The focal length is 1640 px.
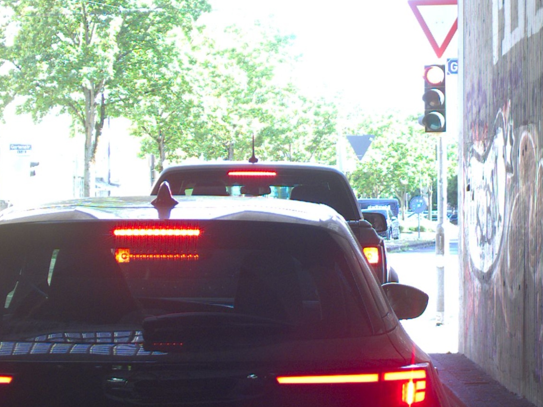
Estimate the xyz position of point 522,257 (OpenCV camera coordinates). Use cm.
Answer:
(194, 41, 1263)

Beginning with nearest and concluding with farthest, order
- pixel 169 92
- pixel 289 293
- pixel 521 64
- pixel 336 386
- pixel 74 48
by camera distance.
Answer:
pixel 336 386, pixel 289 293, pixel 521 64, pixel 74 48, pixel 169 92

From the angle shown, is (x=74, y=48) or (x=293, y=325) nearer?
(x=293, y=325)

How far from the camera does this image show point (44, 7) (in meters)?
57.8

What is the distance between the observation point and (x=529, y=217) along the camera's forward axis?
40.1 ft

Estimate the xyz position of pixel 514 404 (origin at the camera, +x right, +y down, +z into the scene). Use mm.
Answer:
(1773, 1454, 11891)

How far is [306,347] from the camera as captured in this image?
14.7ft

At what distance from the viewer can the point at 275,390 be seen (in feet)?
14.3

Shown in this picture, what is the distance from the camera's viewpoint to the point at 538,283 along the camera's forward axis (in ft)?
38.7

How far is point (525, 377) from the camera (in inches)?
491

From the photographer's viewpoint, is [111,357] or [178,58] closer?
[111,357]

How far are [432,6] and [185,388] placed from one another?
619 inches

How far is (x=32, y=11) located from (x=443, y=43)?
140 ft

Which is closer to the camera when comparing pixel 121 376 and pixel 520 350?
pixel 121 376

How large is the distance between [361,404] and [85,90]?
60.2 m

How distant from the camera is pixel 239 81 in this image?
223 feet

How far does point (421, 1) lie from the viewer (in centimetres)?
1933

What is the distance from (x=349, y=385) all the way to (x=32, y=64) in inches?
2156

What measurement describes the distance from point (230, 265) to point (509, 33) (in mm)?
9165

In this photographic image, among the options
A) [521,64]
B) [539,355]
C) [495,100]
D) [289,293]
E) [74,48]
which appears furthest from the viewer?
[74,48]

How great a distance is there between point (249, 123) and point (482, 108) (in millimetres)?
64107

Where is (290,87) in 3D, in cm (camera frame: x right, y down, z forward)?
(90, -549, 7791)

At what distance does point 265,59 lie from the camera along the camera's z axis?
3085 inches
